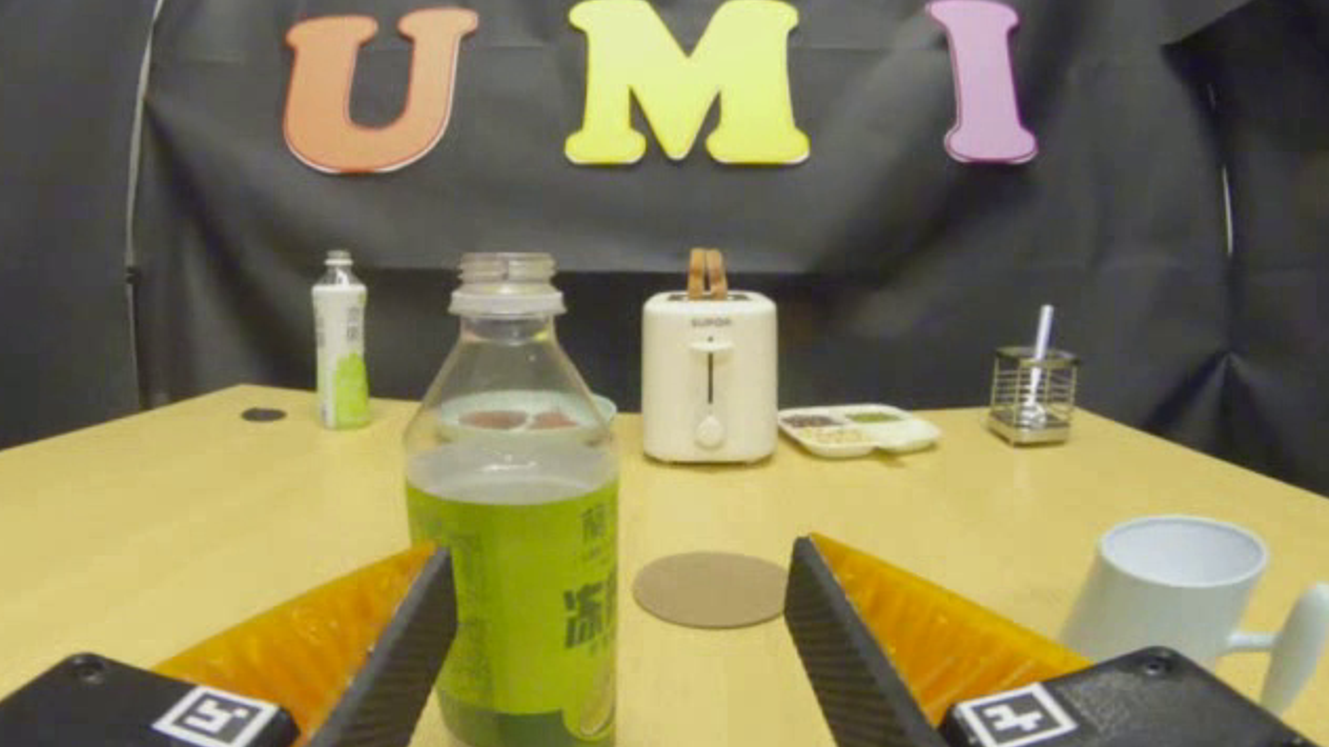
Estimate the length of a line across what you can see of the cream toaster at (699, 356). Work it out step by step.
Real size ≈ 12.2 cm
Edge pixels: (642, 356), (777, 356)
Size in the image = 777 − 642 = 135 px
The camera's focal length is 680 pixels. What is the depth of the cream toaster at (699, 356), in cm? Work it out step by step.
Distance = focal length × real size / size in the image = 680 × 12.2 / 135 = 61.5 cm
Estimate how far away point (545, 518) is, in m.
0.143
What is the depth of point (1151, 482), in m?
0.417
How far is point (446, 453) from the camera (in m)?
0.150
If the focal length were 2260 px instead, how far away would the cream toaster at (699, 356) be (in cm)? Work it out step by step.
Distance = focal length × real size / size in the image = 2260 × 12.2 / 135 = 204.2 cm
